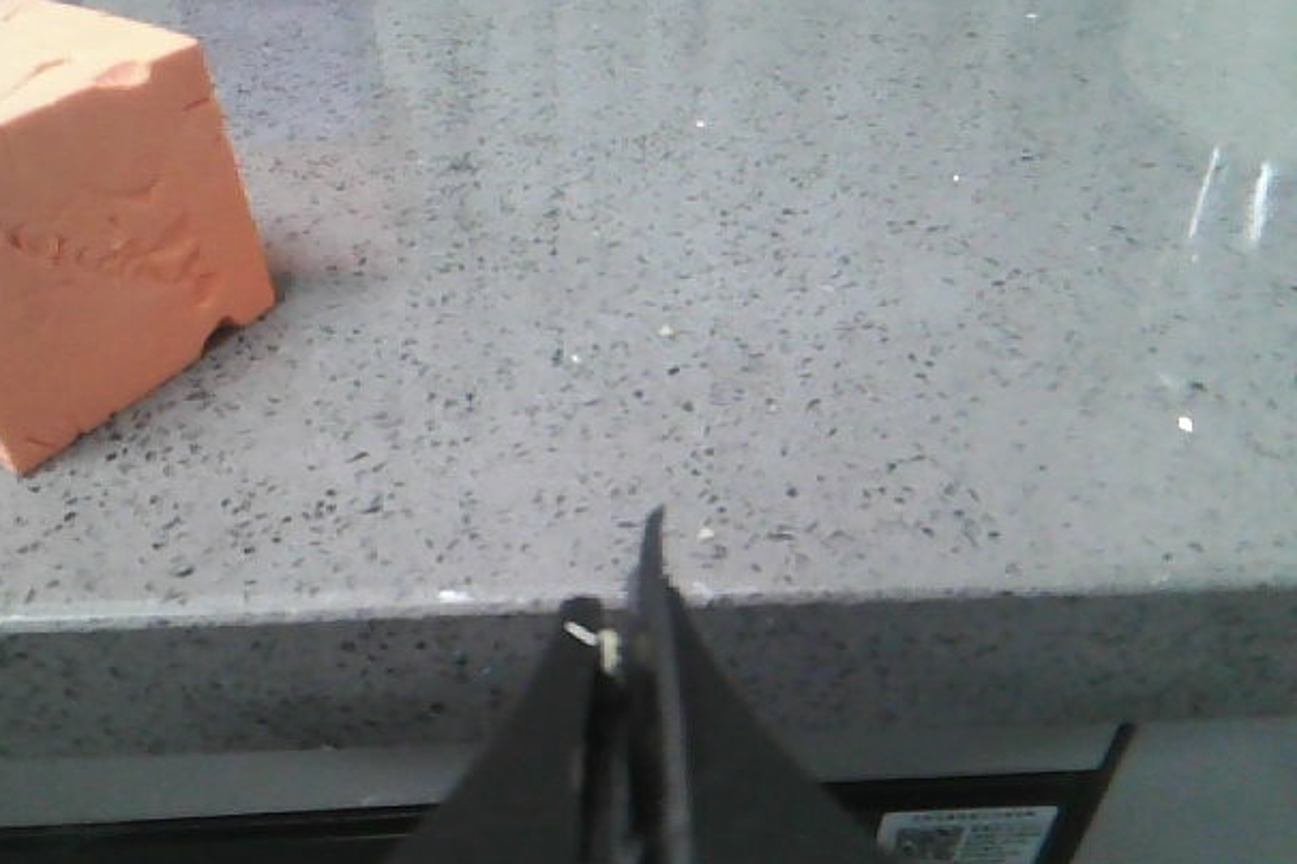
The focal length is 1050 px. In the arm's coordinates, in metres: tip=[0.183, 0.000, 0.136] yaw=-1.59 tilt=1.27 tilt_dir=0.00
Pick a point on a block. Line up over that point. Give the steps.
Block: at (93, 247)
Going straight down, the gripper lands at: (648, 827)
Gap right in the image ≈ -0.093 m
Gap up in the image ≈ 0.092 m
Image right, in the arm's axes = (cos(yaw), sin(yaw)) = (cos(-1.59), sin(-1.59)) = (-0.019, -1.000)
Image up, in the arm's axes = (-sin(yaw), cos(yaw)) = (1.000, -0.019)
Move = gap right * image right + gap up * image up = -0.093 * (-0.019, -1.000) + 0.092 * (1.000, -0.019) = (0.094, 0.091) m
Target = tip + move = (0.183, 0.000) + (0.094, 0.091) = (0.277, 0.091) m
Length of the move = sqrt(0.094^2 + 0.091^2) = 0.131 m
Lined up before the move (within 0.02 m)? 0.131 >= 0.02, so no
